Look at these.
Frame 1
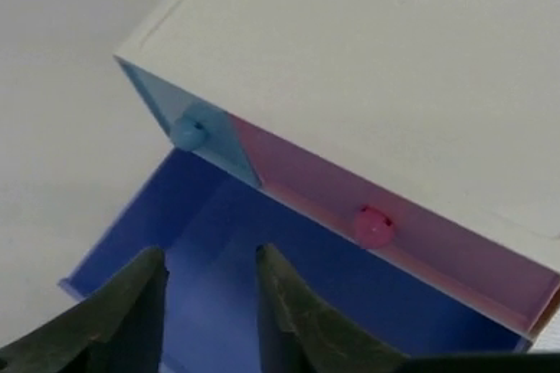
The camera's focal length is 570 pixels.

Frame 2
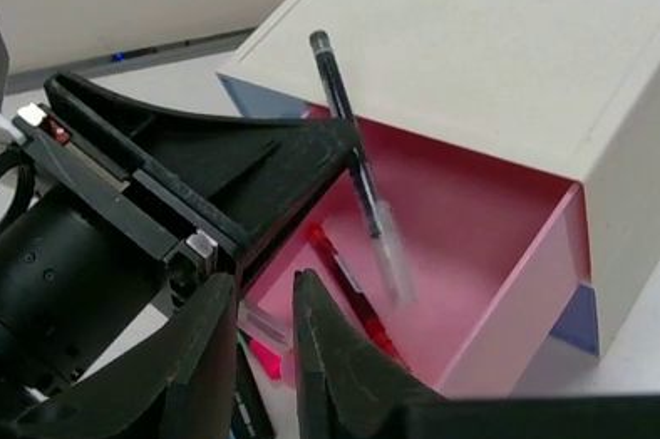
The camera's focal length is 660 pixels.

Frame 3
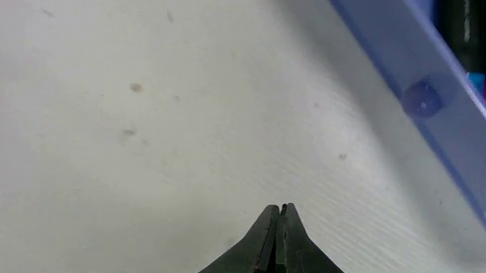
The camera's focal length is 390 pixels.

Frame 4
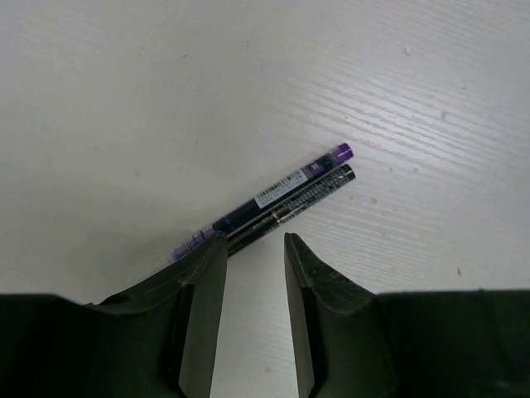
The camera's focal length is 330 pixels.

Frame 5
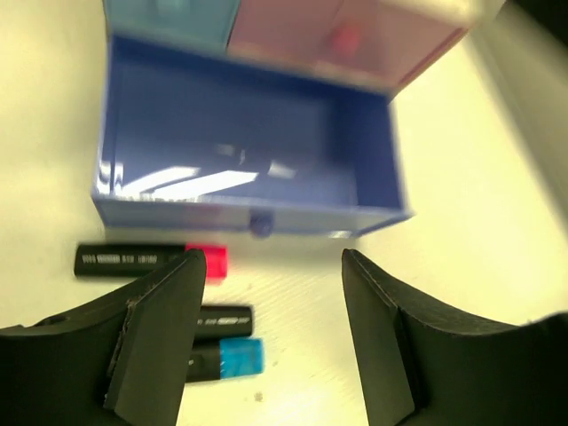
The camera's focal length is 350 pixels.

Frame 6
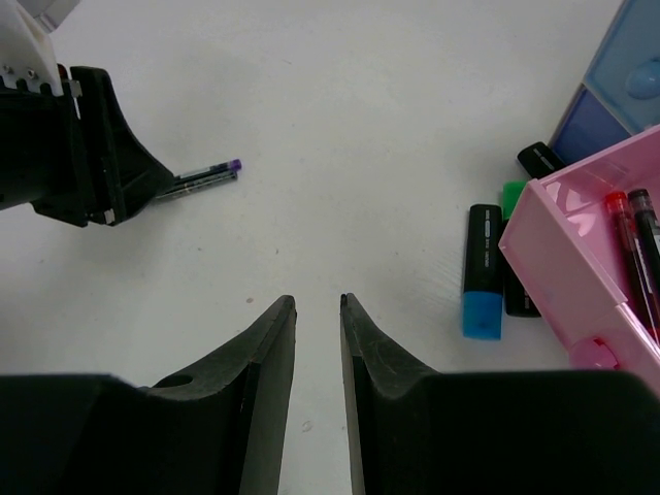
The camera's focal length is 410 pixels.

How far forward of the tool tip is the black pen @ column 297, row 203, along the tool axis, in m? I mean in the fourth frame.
0.030m

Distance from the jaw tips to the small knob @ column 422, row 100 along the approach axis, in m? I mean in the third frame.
0.066m

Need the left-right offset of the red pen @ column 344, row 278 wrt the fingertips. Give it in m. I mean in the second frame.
right by 0.036m

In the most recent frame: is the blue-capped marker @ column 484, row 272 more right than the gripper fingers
yes

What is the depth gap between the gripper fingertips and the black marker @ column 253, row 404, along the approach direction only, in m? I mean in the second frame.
0.089m

